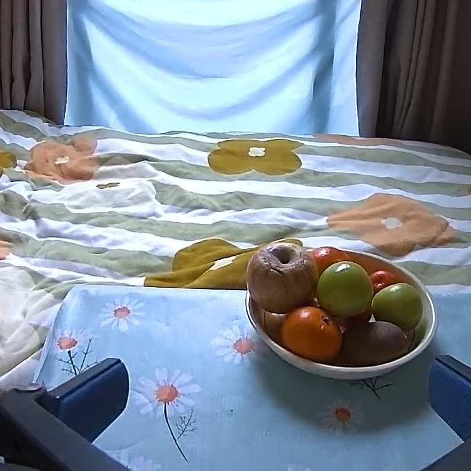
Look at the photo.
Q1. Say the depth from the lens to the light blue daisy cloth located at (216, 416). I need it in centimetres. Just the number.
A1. 39.3

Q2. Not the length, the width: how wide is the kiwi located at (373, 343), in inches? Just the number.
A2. 1.6

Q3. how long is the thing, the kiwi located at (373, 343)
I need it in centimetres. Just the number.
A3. 6.2

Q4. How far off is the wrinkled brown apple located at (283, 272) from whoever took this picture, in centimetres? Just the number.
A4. 44.0

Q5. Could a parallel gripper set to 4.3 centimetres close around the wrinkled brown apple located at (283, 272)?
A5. no

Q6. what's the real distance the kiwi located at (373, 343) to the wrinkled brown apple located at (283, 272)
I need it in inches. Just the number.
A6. 4.2

